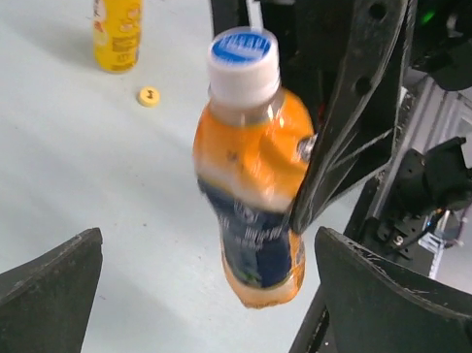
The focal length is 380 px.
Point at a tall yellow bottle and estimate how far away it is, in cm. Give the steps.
Position in the image: (118, 0)
Opposite edges: (94, 13), (140, 13)
Apparent size = 140 − 94 = 46 px
True size ≈ 5.9 cm
Distance from the camera = focal length × true size / apparent size = 380 × 5.9 / 46 = 48.7 cm
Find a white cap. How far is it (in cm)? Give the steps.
Position in the image: (243, 53)
Opposite edges: (243, 27), (243, 108)
Apparent size = 108 − 27 = 81 px
True size ≈ 3.4 cm
Distance from the camera = focal length × true size / apparent size = 380 × 3.4 / 81 = 16.0 cm
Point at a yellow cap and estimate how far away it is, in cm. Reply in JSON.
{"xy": [148, 95], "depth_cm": 56.9}
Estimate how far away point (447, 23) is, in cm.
25.4
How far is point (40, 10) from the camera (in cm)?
58.7
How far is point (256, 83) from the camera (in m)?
0.153
